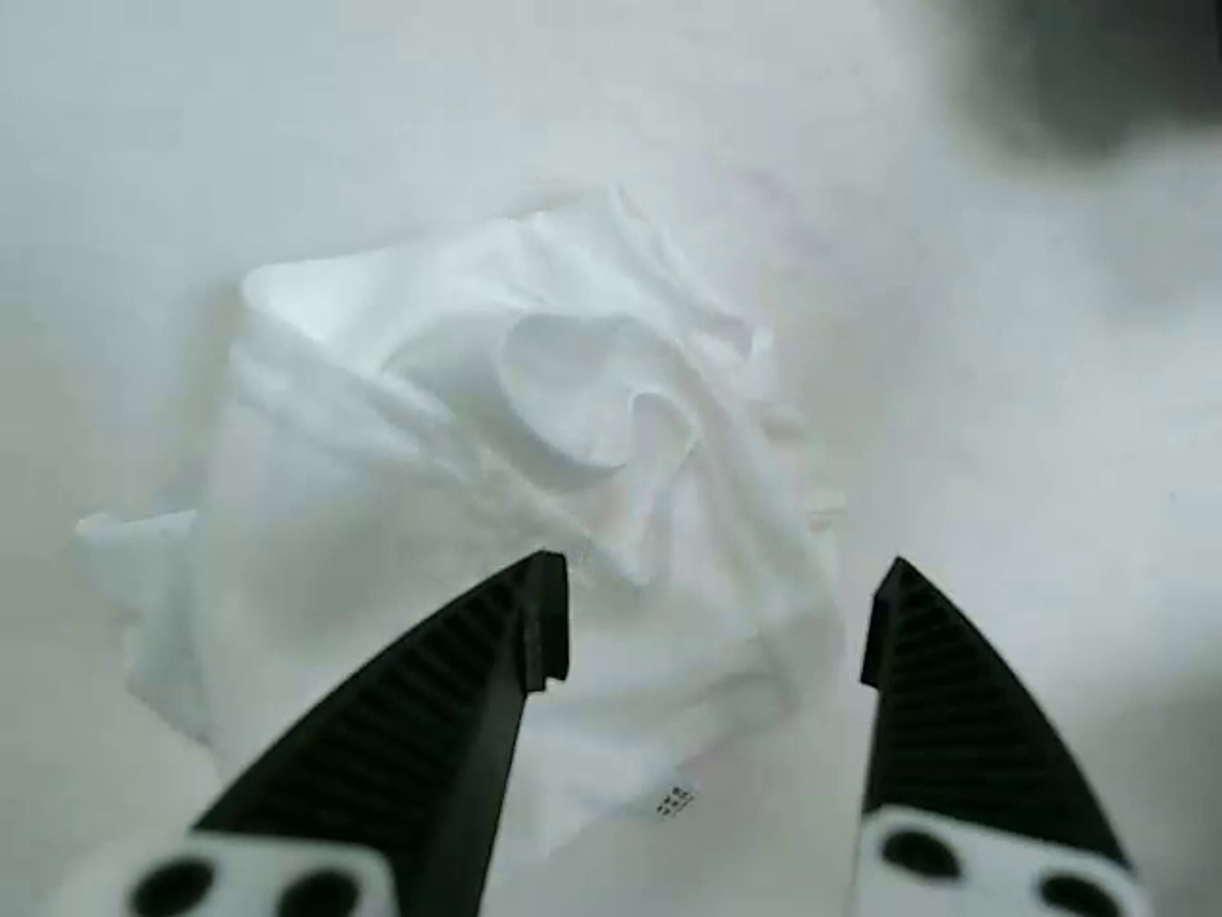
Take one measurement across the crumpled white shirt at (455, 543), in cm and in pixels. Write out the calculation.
Physical size ≈ 20.3 cm
Edge pixels: (124, 664), (803, 417)
Size in the image = √((803 − 124)² + (664 − 417)²) = 723 px
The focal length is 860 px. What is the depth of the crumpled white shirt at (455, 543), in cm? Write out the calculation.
Depth = focal length × physical size / size in the image = 860 × 20.3 / 723 = 24.1 cm
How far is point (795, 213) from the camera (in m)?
0.210
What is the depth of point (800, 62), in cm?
20.1
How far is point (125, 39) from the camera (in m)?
0.208
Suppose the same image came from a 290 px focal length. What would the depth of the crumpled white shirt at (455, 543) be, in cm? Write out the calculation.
Depth = focal length × physical size / size in the image = 290 × 20.3 / 723 = 8.1 cm
